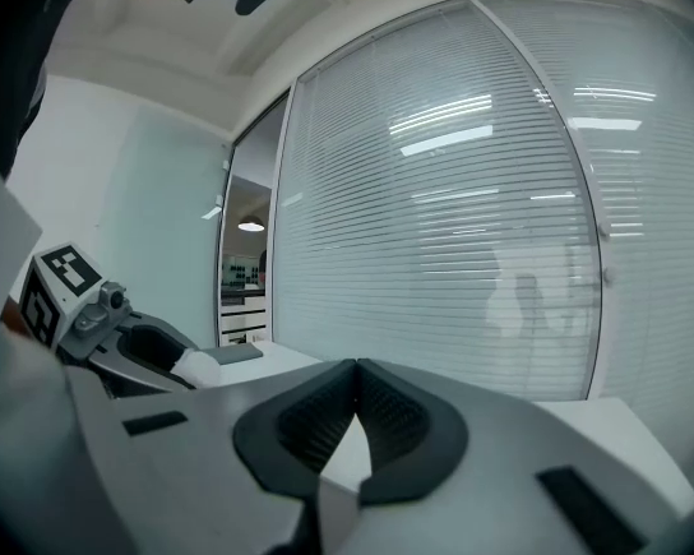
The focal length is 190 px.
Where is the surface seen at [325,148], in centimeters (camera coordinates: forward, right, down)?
(68.0, -8.9, -51.9)

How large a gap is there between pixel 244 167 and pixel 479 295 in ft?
7.17

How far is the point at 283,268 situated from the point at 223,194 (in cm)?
121.2

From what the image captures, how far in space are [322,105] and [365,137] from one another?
39.9cm

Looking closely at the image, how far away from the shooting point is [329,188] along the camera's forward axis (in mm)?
661

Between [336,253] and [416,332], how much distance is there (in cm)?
35.3

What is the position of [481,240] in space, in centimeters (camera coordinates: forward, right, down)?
(38.0, 30.8, -8.2)

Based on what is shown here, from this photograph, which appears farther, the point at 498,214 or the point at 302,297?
the point at 302,297

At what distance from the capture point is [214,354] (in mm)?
599

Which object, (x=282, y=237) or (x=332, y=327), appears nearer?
(x=332, y=327)

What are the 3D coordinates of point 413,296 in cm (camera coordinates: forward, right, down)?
(48.2, 17.3, 5.1)

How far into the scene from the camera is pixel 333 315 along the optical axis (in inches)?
25.40

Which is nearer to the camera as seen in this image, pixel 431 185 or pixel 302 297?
pixel 431 185

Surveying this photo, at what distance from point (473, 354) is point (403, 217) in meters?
0.39

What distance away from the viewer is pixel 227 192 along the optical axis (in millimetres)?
1447

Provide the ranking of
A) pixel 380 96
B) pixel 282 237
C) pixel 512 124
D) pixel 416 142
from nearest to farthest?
1. pixel 512 124
2. pixel 416 142
3. pixel 380 96
4. pixel 282 237

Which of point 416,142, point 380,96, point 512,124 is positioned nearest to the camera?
point 512,124

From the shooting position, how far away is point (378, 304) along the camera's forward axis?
1.791 feet

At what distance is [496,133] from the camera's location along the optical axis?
328 millimetres

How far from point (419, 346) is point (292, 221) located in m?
0.67

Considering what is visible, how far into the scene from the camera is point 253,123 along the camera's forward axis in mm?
1174

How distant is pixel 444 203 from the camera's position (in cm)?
42.8

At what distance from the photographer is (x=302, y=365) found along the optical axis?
2.004 ft
